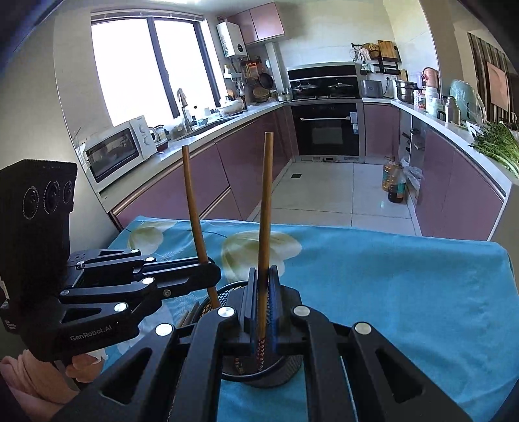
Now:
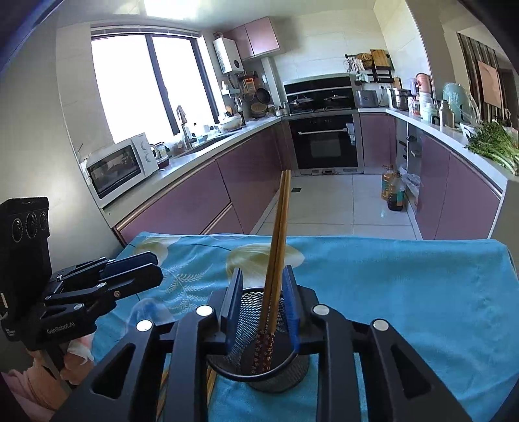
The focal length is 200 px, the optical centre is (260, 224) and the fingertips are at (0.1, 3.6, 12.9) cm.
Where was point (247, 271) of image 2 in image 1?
[243, 259]
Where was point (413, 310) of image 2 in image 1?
[408, 309]
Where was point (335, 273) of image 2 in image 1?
[333, 265]
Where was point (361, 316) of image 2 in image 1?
[356, 311]
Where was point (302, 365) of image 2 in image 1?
[294, 362]
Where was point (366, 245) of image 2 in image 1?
[365, 238]
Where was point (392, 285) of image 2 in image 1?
[389, 282]
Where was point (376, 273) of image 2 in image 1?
[374, 267]
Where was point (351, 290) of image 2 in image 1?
[348, 283]
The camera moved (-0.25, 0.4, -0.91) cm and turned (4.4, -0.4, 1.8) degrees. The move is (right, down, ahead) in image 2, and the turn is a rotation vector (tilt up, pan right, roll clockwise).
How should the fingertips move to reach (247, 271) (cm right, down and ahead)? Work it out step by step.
Match in image 1: (243, 259)
Lens distortion: small
Without the rotation = (243, 259) rotated by (-4.4, 0.4, -1.8) degrees = (246, 276)
Disparity in y = 276 - 271 = 5 px, too small to triangulate
Estimated depth ≈ 31.7 cm
Right of the camera ≈ -2.1 cm
Down from the camera ≈ 7.6 cm
Offset = (right, down, depth) - fingertips = (-2.1, 7.6, 31.7) - (0.1, 3.6, 12.9) = (-2.2, 4.0, 18.8) cm
Between the fingers? no
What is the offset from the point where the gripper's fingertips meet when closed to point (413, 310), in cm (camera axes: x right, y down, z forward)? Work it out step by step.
Match in image 1: (408, 309)
Lens distortion: too large to triangulate
Estimated depth ≈ 17.7 cm
Right of the camera ≈ 19.1 cm
Down from the camera ≈ 10.8 cm
Offset = (right, down, depth) - fingertips = (19.1, 10.8, 17.7) - (0.1, 3.6, 12.9) = (19.0, 7.2, 4.8) cm
Between the fingers? no
